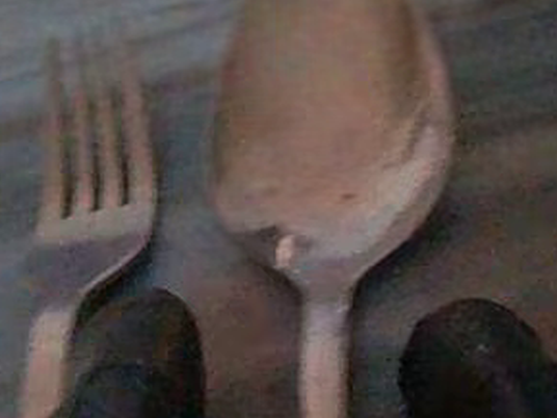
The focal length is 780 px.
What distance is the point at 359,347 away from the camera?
103 millimetres

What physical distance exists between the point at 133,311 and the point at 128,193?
3.5 cm

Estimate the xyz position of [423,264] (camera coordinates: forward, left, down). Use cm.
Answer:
(11.2, -2.0, 0.8)

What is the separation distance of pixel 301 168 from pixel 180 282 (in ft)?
0.095

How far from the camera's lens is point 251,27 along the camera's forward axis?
147mm

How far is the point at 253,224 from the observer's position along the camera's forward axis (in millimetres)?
120

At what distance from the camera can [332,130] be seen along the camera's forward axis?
13.5cm

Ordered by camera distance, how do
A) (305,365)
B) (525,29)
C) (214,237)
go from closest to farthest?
(305,365) → (214,237) → (525,29)

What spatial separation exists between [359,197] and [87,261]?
4.5 centimetres

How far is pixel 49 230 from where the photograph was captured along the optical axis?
0.436ft

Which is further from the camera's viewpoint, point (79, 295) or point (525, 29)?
point (525, 29)

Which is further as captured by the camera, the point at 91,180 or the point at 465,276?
the point at 91,180

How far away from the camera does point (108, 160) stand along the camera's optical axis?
0.475 ft

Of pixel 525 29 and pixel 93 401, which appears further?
pixel 525 29

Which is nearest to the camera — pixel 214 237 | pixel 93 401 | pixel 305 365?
pixel 93 401

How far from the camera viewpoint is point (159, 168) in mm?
143

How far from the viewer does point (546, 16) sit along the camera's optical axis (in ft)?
0.488

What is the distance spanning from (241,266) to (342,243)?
0.016 metres

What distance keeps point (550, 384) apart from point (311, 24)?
0.084m

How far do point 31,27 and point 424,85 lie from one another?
0.114 meters

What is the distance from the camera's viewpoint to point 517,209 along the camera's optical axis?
11.8 cm

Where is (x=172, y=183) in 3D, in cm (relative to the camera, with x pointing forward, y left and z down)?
(13.9, 1.9, -0.4)

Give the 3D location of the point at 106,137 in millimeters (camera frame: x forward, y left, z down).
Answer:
(151, 33, -14)
